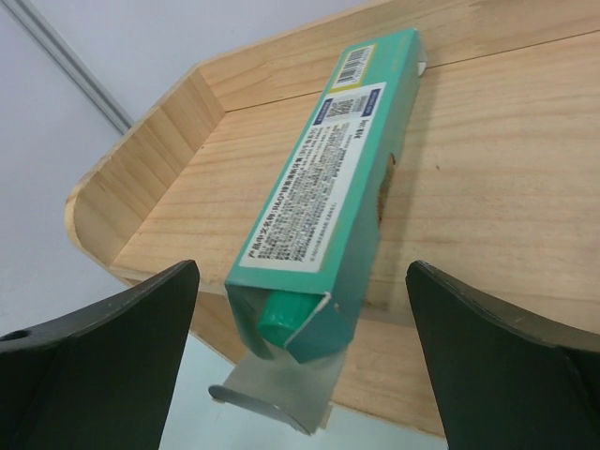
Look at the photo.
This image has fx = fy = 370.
Give the pixel coordinates of the shelf.
(487, 187)
Estimate the distance from the camera to the point at (273, 396).
around 12.7 centimeters
